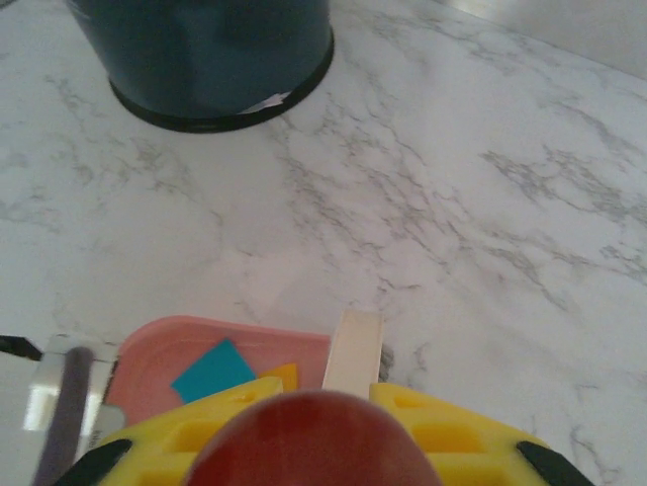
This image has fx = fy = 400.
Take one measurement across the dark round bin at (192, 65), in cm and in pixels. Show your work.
True size: about 19.9 cm
Edge pixels: (104, 66), (328, 66)
Size in the image = 328 - 104 = 224 px
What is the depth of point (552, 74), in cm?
37.9
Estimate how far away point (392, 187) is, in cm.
32.6
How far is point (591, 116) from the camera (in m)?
0.353
